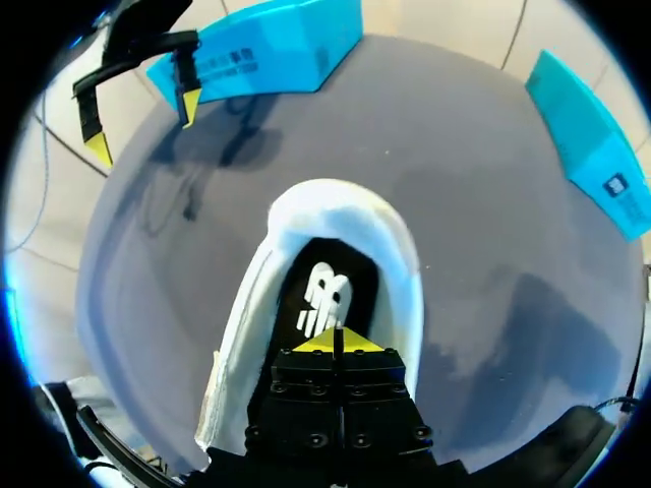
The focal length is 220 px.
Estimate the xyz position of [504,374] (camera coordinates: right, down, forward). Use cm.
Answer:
(15.4, 11.7, 13.1)

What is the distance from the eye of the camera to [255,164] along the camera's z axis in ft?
0.695

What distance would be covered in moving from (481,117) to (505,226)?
0.171m

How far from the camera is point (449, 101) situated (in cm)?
21.9

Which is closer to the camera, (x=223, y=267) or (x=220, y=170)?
(x=223, y=267)

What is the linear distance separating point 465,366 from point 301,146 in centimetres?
26.8

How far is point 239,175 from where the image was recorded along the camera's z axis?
21.0 centimetres

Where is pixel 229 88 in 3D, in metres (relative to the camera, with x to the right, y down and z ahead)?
(-0.183, -0.267, 0.244)

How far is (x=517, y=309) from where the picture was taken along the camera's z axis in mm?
145

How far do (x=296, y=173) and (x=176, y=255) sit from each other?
0.167m

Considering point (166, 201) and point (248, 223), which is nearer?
point (248, 223)

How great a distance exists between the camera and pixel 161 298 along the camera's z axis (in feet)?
0.602

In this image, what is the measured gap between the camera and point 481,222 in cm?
17.1

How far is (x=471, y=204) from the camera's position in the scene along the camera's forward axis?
0.176 meters

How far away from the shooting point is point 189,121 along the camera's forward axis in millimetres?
140

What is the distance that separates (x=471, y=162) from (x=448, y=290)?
14.4cm

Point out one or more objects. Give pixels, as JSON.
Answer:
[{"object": "insole", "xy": [326, 290]}]
